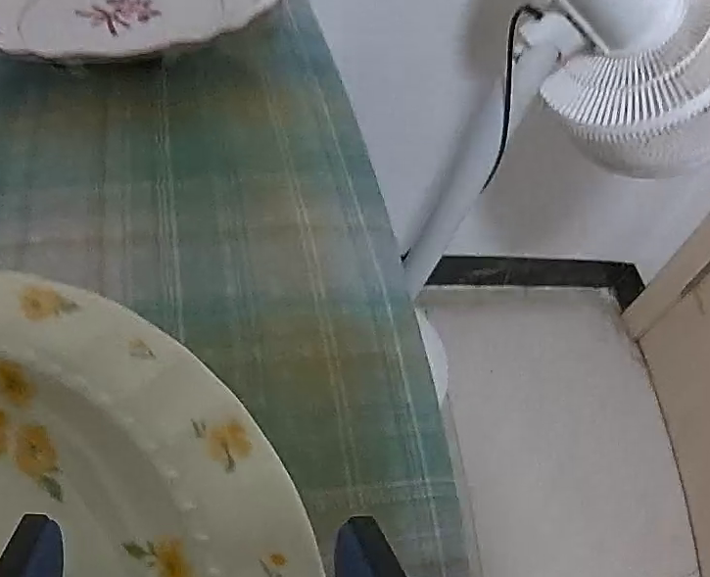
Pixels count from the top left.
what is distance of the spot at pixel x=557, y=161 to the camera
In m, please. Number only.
0.937
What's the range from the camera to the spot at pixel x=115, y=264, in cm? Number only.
20.8
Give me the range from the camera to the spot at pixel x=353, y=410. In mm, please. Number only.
196
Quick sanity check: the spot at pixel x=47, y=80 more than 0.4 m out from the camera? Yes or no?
No.
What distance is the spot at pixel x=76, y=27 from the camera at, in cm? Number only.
28.6
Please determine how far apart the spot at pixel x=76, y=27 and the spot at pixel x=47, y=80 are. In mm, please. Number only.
47
